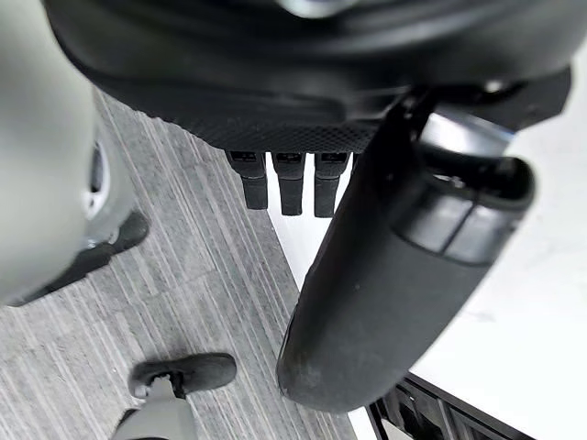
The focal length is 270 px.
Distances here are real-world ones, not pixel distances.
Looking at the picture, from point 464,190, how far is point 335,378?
2.15 inches

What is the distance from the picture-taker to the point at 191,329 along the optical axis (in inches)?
22.61

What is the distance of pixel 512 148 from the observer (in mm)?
177

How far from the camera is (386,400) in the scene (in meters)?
0.462

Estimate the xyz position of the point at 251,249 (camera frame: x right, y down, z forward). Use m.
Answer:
(-0.127, 0.040, 0.629)

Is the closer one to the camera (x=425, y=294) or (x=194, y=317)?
(x=425, y=294)

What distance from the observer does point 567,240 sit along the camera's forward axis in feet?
0.556

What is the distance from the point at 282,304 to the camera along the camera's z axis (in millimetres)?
649

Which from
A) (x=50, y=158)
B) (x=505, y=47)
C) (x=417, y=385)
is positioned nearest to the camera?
(x=505, y=47)

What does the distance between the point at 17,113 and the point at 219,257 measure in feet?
1.567

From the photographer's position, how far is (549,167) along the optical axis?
0.535 ft

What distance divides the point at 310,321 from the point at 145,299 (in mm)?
589

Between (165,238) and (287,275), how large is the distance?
0.277m

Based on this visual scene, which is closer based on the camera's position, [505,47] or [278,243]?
[505,47]

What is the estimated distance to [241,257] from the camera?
61.9 cm

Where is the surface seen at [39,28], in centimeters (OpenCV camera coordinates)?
(-14.4, -10.9, 14.2)

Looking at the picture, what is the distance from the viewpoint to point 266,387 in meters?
0.626

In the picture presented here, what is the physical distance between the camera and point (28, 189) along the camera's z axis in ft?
0.511

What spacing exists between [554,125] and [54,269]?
342 mm

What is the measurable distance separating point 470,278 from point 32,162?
21.8 cm

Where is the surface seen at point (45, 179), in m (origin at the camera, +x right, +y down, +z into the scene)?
(-0.159, -0.032, 0.165)

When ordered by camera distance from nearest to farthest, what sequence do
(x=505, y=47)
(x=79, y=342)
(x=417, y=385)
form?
(x=505, y=47), (x=417, y=385), (x=79, y=342)
